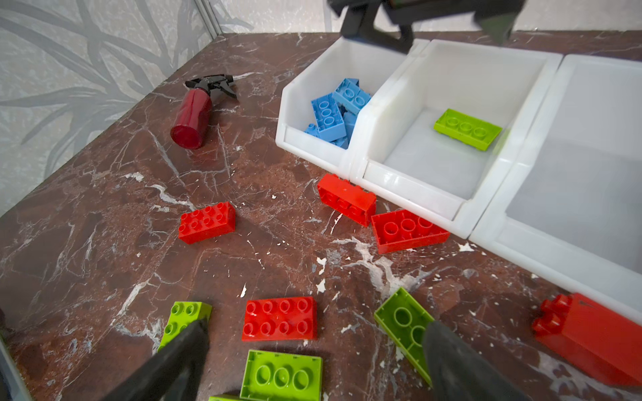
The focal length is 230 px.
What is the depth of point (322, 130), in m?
0.27
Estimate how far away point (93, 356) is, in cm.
23.7
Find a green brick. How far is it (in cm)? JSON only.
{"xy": [282, 376], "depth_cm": 18.4}
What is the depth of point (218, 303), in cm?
23.8
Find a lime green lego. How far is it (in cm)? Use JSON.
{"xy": [462, 127], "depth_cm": 27.7}
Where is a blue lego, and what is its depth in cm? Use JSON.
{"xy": [348, 95], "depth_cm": 30.1}
